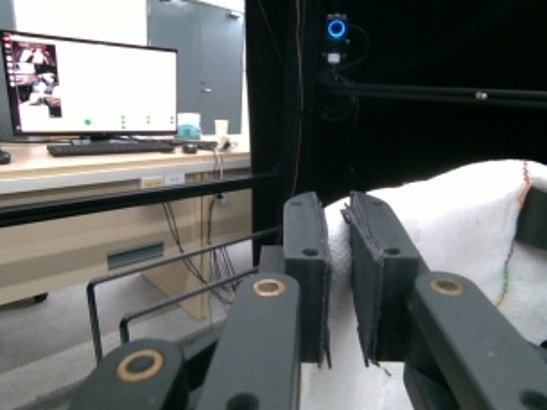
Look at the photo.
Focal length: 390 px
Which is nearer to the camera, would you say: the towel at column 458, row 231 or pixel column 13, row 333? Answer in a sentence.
In this photo, of the towel at column 458, row 231 and pixel column 13, row 333, the one closer to the camera is the towel at column 458, row 231.

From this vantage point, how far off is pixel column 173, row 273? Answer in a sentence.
The picture puts pixel column 173, row 273 at a depth of 1.81 meters.

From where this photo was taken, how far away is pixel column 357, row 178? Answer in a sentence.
Along the camera's viewing axis, pixel column 357, row 178 is 1.43 meters out.

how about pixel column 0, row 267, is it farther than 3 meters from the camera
No.

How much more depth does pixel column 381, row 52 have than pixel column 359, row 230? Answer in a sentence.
The depth gap between pixel column 359, row 230 and the farther pixel column 381, row 52 is 1.15 meters.

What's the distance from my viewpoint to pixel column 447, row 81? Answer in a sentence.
Pixel column 447, row 81 is at a depth of 1.09 meters.

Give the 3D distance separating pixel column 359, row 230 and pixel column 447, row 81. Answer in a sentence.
From pixel column 359, row 230 to pixel column 447, row 81 it is 1.16 meters.

